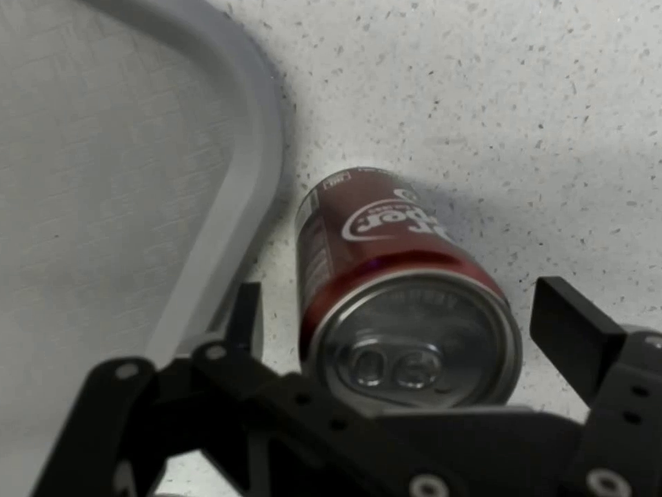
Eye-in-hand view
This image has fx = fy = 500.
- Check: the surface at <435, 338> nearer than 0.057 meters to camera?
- No
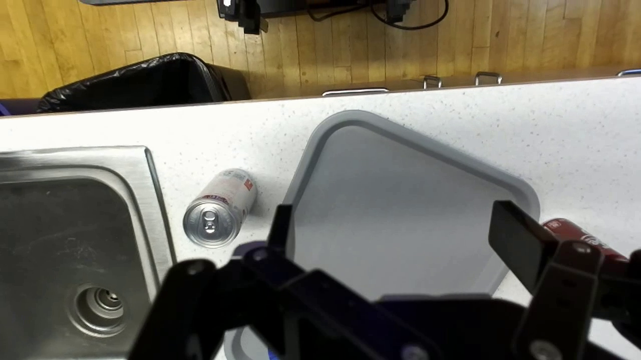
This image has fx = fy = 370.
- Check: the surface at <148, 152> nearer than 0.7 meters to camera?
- Yes
